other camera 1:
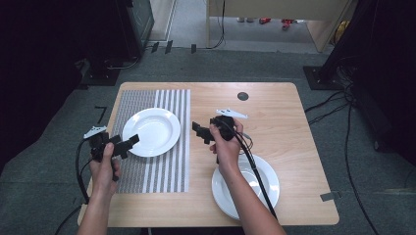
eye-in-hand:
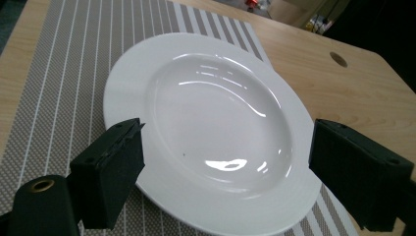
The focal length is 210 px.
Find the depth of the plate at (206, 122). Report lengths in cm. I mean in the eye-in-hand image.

approximately 22.3 centimeters

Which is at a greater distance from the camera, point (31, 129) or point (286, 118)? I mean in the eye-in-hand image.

point (286, 118)

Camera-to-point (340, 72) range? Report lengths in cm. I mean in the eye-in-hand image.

approximately 44.1 centimeters

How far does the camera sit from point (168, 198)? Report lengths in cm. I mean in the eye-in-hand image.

approximately 13.1 centimeters

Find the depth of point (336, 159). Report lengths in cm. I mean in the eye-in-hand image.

approximately 8.0 centimeters

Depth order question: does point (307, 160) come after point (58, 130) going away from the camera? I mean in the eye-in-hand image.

yes

